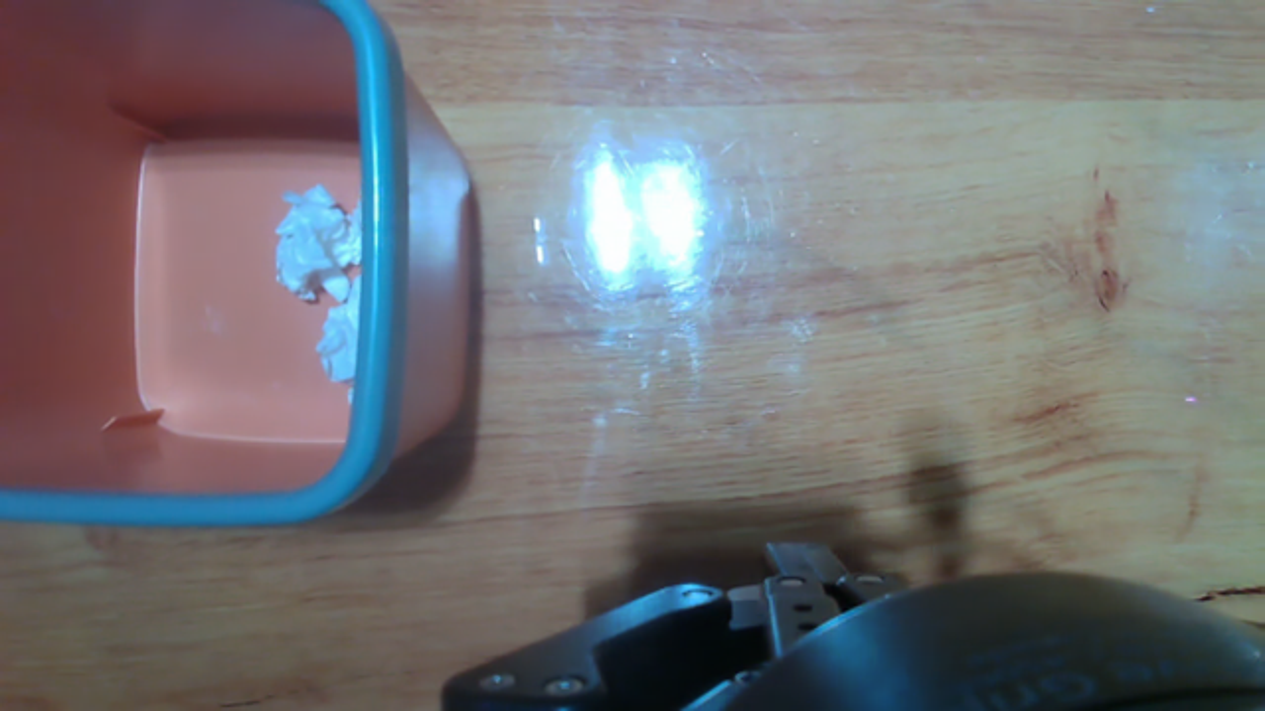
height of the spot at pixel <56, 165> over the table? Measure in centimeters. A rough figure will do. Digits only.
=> 6
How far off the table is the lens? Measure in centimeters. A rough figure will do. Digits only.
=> 40
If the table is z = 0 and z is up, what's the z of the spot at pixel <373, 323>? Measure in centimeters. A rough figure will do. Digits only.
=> 15
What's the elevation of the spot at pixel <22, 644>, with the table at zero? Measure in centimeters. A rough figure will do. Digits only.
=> 0
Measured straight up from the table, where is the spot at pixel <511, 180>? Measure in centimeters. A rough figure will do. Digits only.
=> 0
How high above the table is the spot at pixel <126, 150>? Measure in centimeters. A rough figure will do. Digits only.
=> 2
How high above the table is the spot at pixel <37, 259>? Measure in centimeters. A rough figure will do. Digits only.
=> 7
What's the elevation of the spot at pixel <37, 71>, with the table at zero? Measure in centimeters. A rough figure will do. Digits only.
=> 9
